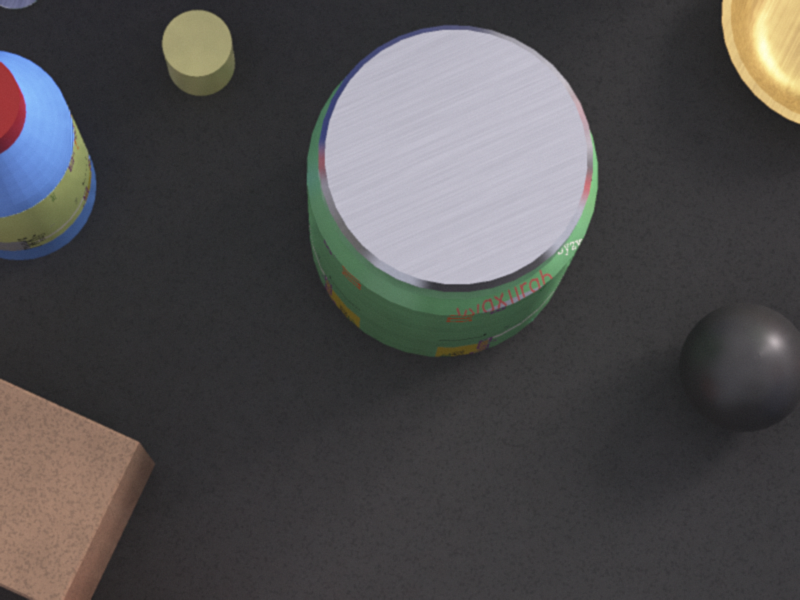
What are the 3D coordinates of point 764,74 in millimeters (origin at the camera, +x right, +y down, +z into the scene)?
(127, -78, 728)

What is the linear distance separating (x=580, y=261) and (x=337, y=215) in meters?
0.13

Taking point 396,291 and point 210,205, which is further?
point 210,205

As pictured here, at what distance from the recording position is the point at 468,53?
2.061ft

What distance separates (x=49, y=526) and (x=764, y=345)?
233 millimetres

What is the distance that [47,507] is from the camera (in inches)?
25.19

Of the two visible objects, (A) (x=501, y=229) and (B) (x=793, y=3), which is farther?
(B) (x=793, y=3)

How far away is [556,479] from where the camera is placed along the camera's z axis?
707 mm

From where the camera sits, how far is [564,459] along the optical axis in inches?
27.88

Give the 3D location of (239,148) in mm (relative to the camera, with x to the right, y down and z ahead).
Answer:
(-56, -52, 725)

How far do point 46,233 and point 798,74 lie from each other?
26.5cm

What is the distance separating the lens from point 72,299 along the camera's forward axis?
71.4 cm

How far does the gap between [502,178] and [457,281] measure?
0.03m

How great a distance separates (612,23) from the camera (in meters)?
0.74

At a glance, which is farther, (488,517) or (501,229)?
(488,517)

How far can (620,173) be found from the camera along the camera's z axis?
72.8cm

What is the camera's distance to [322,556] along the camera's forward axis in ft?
2.29
